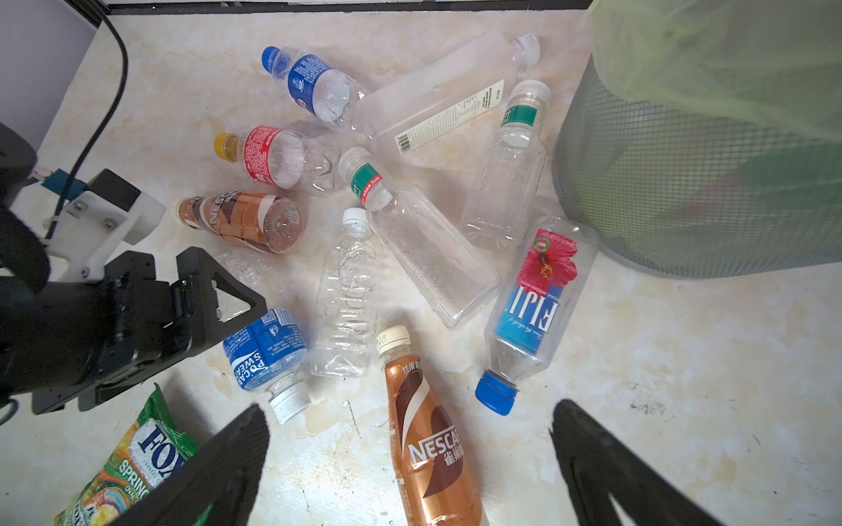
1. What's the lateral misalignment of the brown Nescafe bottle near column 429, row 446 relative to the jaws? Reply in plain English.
Probably 17 mm right.
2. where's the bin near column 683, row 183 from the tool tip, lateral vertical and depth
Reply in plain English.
Travel 161 mm right, 43 mm up and 105 mm forward.
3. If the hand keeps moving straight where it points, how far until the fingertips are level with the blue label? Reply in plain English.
Approx. 136 mm.
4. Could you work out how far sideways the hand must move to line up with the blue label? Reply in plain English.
Probably 125 mm left.
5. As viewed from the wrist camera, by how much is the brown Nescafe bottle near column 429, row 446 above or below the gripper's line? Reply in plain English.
139 mm down relative to the gripper axis.
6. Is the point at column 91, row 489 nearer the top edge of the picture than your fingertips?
No.
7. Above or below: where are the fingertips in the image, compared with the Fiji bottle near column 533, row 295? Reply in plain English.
The fingertips appear below the Fiji bottle near column 533, row 295 in the image.
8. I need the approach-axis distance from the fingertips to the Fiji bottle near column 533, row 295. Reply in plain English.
Approximately 136 mm.
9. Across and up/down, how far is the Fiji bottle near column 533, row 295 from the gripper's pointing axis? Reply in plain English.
The sideways and vertical offset from the gripper's axis to the Fiji bottle near column 533, row 295 is 104 mm right and 51 mm down.
